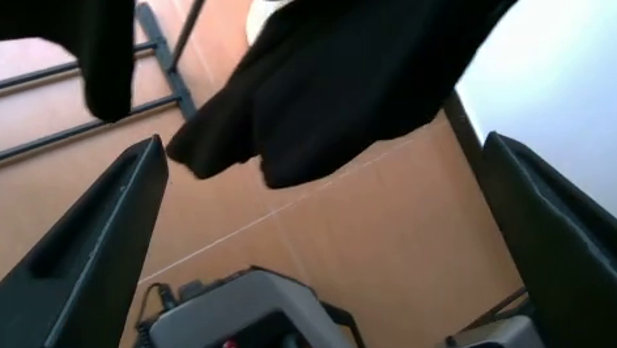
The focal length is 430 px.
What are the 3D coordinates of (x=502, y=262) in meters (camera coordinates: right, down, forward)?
(0.713, 0.324, 1.589)

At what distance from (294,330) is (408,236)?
61.5cm

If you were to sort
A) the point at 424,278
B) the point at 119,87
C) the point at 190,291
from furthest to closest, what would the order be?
the point at 424,278 > the point at 190,291 > the point at 119,87

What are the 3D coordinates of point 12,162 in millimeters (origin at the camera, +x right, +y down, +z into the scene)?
(-694, -26, 963)

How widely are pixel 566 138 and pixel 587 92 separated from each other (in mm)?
154

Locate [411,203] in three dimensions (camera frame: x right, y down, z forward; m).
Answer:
(0.346, 0.099, 1.462)

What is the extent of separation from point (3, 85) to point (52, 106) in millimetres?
113

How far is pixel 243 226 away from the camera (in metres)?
1.17

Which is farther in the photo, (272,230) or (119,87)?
(272,230)

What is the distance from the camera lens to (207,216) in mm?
1129

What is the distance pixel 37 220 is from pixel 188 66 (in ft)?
1.86

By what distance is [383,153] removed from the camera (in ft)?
4.80

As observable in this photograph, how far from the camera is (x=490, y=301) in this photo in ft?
4.95

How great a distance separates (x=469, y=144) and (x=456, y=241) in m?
0.37

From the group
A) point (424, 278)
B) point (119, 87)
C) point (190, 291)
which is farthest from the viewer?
point (424, 278)

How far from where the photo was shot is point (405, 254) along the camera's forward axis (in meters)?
1.40

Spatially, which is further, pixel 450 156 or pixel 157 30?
pixel 450 156

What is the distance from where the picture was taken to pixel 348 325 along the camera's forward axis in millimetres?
1015

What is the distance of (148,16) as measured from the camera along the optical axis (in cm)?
116.5

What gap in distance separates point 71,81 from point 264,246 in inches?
26.13

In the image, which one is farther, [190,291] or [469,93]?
[469,93]

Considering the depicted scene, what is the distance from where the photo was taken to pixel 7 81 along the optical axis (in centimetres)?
97.3

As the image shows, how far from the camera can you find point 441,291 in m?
1.42
